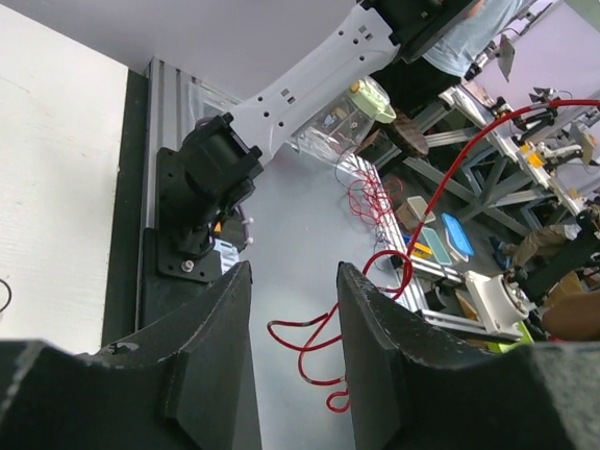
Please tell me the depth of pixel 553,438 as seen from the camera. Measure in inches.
1 inch
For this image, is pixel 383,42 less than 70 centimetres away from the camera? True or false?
true
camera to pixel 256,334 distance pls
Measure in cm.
50 centimetres
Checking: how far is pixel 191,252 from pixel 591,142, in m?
4.21 metres
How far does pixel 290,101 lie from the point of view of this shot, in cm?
43 centimetres
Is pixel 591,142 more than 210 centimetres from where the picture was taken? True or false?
true
